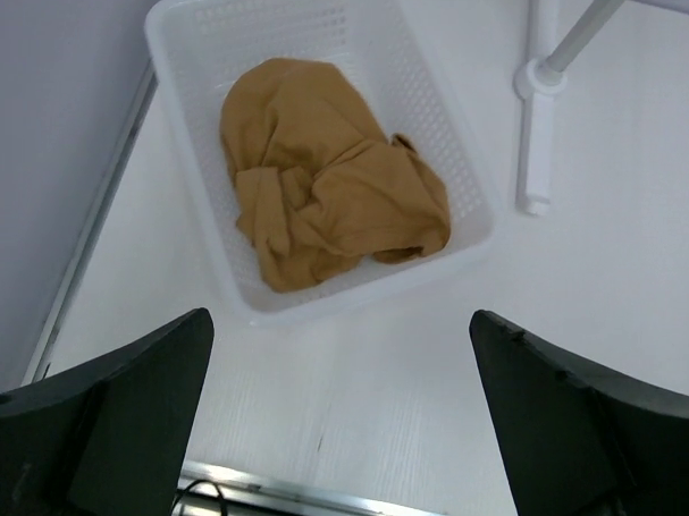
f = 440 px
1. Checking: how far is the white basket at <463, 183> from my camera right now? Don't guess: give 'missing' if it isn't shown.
43.3 cm
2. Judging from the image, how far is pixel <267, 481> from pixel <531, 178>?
43.3 cm
